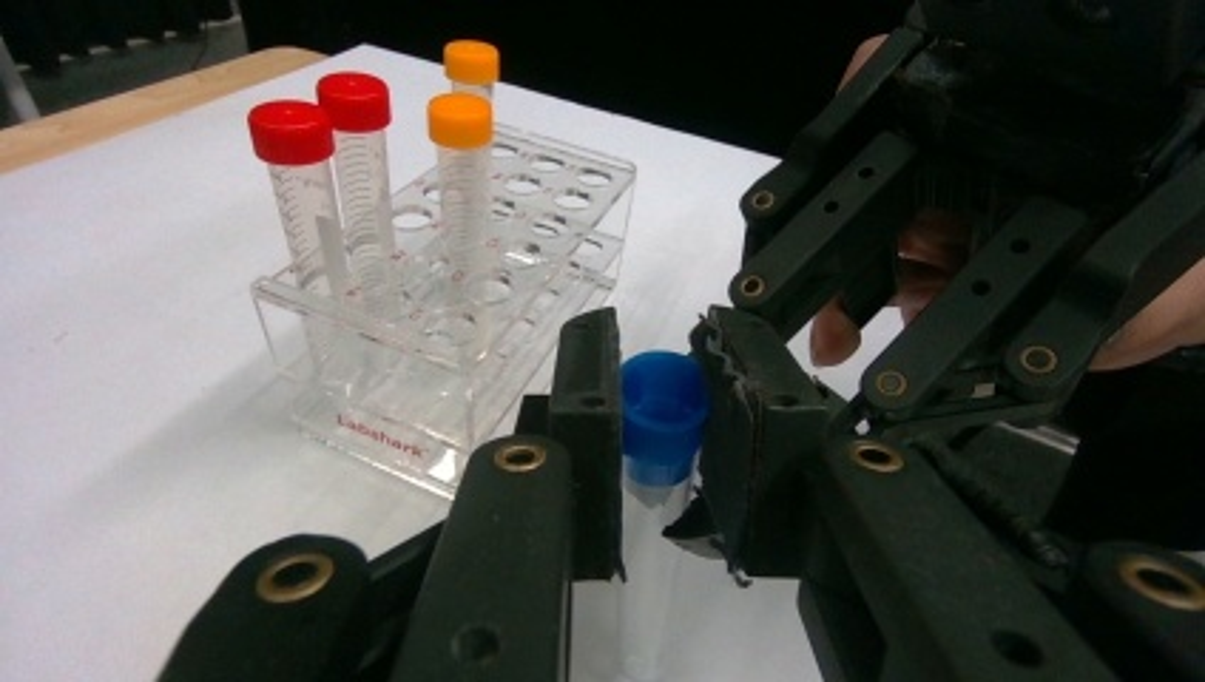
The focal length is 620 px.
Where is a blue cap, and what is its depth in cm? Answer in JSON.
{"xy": [663, 373], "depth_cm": 9.7}
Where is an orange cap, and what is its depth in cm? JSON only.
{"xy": [458, 112], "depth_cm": 19.7}
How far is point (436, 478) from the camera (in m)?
0.228
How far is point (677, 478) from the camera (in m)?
0.097
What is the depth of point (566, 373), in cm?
8.6
